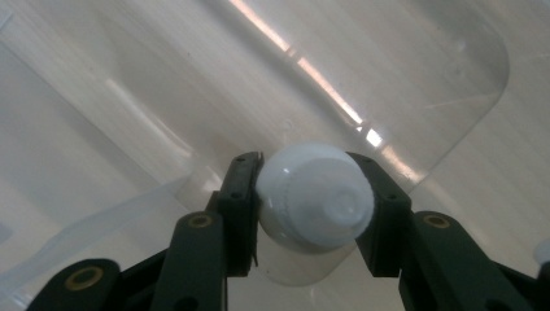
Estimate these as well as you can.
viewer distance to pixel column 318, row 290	16.1cm
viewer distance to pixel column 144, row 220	15.7cm
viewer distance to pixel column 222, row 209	7.4cm
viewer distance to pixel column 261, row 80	14.9cm
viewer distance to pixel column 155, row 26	14.6cm
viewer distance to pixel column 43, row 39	14.6cm
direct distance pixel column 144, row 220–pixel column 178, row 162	3.9cm
